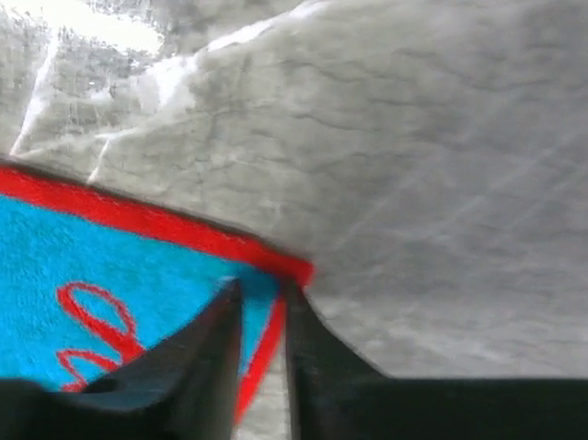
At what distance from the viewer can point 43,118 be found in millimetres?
125

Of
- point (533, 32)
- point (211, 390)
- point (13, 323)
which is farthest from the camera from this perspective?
point (13, 323)

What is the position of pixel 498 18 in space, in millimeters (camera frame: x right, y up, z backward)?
(41, 41, -104)

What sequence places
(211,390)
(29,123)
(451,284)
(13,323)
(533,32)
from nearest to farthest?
(211,390), (533,32), (29,123), (451,284), (13,323)

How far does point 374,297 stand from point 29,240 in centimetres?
10.5

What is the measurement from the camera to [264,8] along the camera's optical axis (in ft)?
0.348

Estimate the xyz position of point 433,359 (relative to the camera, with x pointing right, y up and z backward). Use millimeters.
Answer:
(46, -46, -169)

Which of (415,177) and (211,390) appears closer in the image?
(211,390)

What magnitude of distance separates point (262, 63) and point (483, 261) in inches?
3.18

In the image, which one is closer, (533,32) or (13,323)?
(533,32)

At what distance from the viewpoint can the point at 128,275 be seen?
0.154 m

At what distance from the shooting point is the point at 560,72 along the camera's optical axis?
110mm

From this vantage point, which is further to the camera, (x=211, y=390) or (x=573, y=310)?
(x=573, y=310)

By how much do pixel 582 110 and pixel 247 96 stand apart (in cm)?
7.5

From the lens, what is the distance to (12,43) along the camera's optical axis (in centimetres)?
11.4

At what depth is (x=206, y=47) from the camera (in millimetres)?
112

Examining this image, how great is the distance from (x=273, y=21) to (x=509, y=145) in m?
0.062

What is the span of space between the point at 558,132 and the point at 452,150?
0.024m

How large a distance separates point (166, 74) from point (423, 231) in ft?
0.252

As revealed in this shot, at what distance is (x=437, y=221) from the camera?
0.443ft

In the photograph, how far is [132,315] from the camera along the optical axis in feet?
0.540

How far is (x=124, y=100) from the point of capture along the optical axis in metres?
0.121

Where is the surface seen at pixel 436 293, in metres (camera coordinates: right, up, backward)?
(0.042, -0.022, -0.151)
